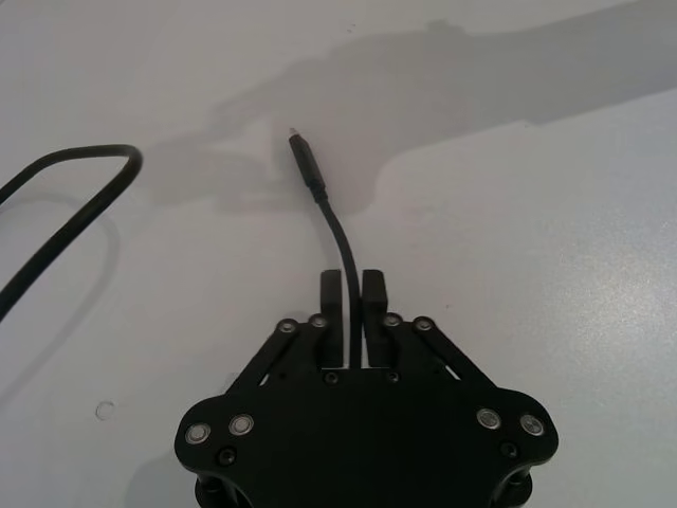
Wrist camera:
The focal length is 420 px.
[request] Would you say the spot at pixel [17, 331] or the spot at pixel [138, 109] is farther from the camera?
a) the spot at pixel [17, 331] b) the spot at pixel [138, 109]
[reply] b
[request] Out of the spot at pixel [313, 419] and the spot at pixel [156, 449], which is closer in?
a) the spot at pixel [313, 419] b) the spot at pixel [156, 449]
[reply] a
[request] depth from camera for the plug at [305, 158]
a) 98 mm b) 206 mm c) 434 mm
[reply] b
[request] how far away is the spot at pixel [138, 109] from the spot at pixel [156, 449]
a) 172 mm b) 300 mm c) 521 mm d) 905 mm
[reply] a
[request] If you stretched a string from the plug at [305, 158] straight to the spot at pixel [313, 419], how long would it be?
a) 35 mm b) 135 mm c) 69 mm d) 266 mm
[reply] b
[request] Tell me: the spot at pixel [150, 210] or the spot at pixel [417, 346], which is nearer the camera?
a) the spot at pixel [150, 210] b) the spot at pixel [417, 346]
[reply] b
[request] Depth to the spot at pixel [497, 90], please.
a) 920 mm b) 462 mm c) 232 mm d) 116 mm
[reply] c
[request] Estimate, in the real 3D scene, the distance from the spot at pixel [17, 331] to the spot at pixel [150, 210].
a) 50 mm b) 83 mm c) 137 mm
[reply] b
